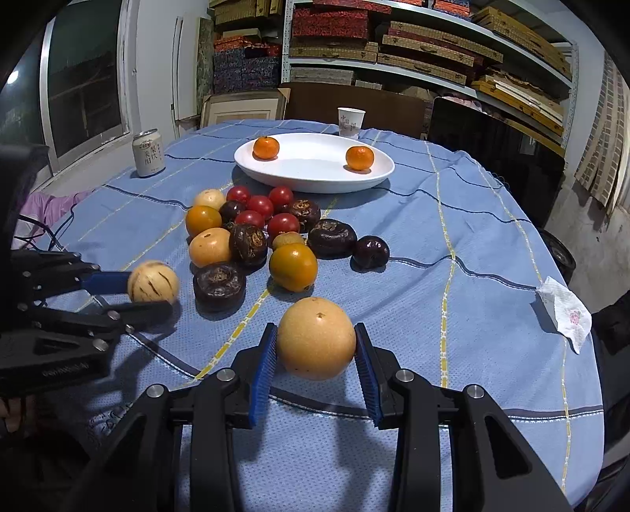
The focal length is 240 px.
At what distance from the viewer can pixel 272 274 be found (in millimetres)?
189

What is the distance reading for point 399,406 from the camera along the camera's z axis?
66mm

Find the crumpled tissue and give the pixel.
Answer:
(567, 315)

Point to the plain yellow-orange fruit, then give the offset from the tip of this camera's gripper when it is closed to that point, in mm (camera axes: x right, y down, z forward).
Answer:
(316, 338), offset (-1, -7, -29)

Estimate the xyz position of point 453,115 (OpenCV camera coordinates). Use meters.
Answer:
(0.754, -0.839, 0.980)

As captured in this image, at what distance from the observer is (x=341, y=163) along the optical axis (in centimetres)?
40.6

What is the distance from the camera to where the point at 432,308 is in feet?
0.608

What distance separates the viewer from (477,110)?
0.903 metres

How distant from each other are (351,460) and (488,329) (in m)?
0.158

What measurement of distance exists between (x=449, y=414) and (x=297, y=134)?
0.506 metres

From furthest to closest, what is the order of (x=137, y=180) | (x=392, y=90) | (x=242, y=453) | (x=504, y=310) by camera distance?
(x=392, y=90), (x=137, y=180), (x=504, y=310), (x=242, y=453)

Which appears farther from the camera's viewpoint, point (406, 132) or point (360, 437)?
point (406, 132)

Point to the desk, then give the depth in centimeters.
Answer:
[492, 252], 25.1 centimeters

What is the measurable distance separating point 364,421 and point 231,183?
0.344 meters

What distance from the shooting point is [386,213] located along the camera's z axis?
298mm

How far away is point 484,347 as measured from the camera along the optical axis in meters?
0.156

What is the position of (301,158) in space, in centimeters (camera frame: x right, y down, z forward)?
(-2.8, -20.1, 41.1)

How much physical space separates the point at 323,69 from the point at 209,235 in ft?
4.975

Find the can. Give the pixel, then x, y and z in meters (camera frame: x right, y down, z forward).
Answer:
(149, 153), at (-0.323, -0.223, 0.346)

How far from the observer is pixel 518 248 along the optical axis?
257 mm

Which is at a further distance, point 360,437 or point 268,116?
point 268,116
